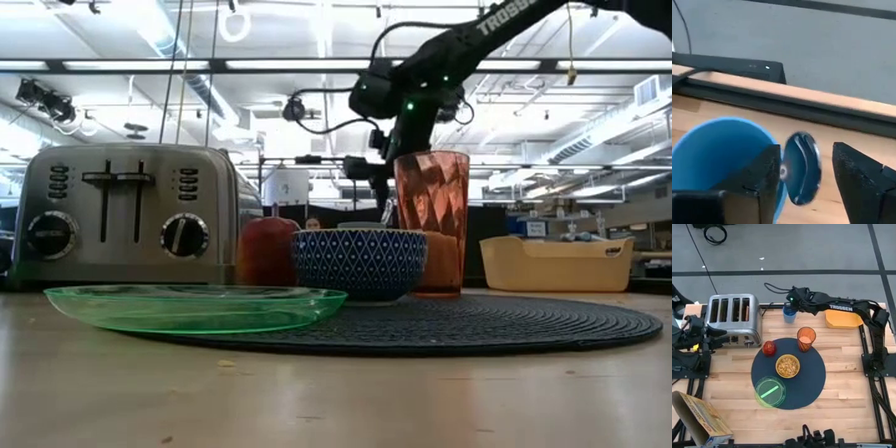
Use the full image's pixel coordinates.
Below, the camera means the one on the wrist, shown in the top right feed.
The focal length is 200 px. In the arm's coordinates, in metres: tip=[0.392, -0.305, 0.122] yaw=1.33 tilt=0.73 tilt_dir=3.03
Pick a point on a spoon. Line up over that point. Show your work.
Spoon: at (801, 167)
Going straight down, the gripper lands at: (810, 155)
Offset right in the picture ≈ -0.007 m
Offset up in the picture ≈ -0.007 m
Picture right, in the arm's axes = (cos(yaw), sin(yaw)) = (cos(1.33), sin(1.33)) = (0.238, 0.971)
Picture up, in the arm's axes = (-sin(yaw), cos(yaw)) = (-0.971, 0.238)
Move = offset right · picture right + offset up · picture up = -0.007 · (0.238, 0.971) + (-0.007) · (-0.971, 0.238) = (0.005, -0.008) m
Target = tip + move = (0.392, -0.305) + (0.005, -0.008) = (0.397, -0.313) m
Distance to move = √(0.005² + (-0.008)²) = 0.009 m
Lined up already (within 0.02 m)? 0.009 < 0.02, so yes
